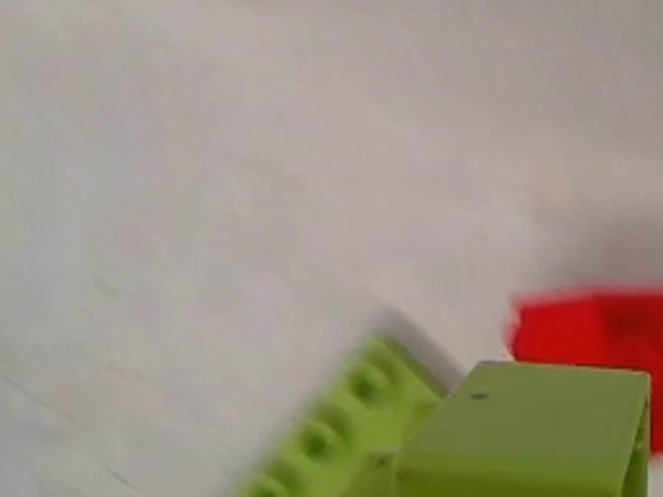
Which one's nearer, the point at (602, 477) or the point at (223, 90)? Answer: the point at (602, 477)
how far away is the point at (49, 57) from the camera in this shot
Use centimetres. Answer: 26.3 cm
how far is it the point at (602, 477) to the point at (290, 183)
Use centimetres. Answer: 16.7 cm
More than 10 cm between the camera and the point at (264, 377)? True or false? Answer: true
